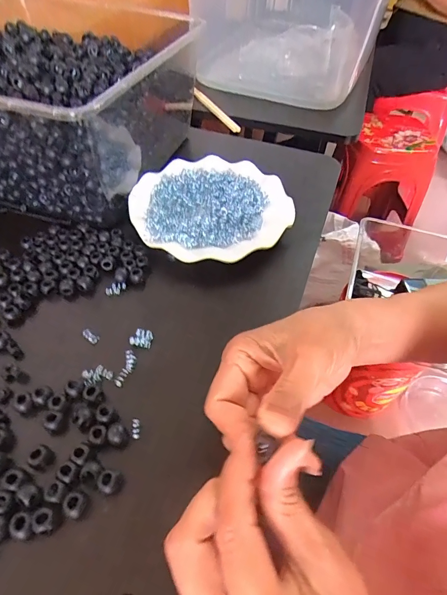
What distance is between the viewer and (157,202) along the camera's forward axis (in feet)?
1.392

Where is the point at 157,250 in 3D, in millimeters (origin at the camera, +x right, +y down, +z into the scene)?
(-69, -49, 376)

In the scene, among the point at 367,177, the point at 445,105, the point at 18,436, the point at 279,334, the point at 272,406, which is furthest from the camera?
the point at 445,105

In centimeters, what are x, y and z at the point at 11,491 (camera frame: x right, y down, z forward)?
(-14.2, 13.0, 24.1)

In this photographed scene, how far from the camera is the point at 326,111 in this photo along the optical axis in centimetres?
64.8

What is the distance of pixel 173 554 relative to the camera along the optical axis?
15.4cm

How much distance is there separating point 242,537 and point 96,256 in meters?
0.307

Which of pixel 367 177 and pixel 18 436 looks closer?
pixel 18 436

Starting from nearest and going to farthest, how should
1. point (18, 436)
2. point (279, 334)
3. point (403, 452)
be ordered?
point (279, 334) → point (18, 436) → point (403, 452)

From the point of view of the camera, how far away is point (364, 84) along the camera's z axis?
648 millimetres

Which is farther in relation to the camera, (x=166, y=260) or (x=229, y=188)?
(x=229, y=188)

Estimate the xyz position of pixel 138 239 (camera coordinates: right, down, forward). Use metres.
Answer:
(-0.092, -0.063, 0.391)

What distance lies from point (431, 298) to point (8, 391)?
0.371 meters

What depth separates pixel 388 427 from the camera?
1.092 m

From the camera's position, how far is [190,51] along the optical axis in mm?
515

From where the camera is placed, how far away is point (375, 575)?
0.265 m

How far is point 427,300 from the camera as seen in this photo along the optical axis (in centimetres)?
31.9

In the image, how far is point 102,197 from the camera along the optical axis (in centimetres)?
39.0

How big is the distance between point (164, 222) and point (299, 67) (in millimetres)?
475

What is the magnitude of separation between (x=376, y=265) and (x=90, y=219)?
0.906m

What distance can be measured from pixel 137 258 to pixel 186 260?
5.4cm

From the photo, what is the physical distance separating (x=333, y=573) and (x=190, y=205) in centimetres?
36.9
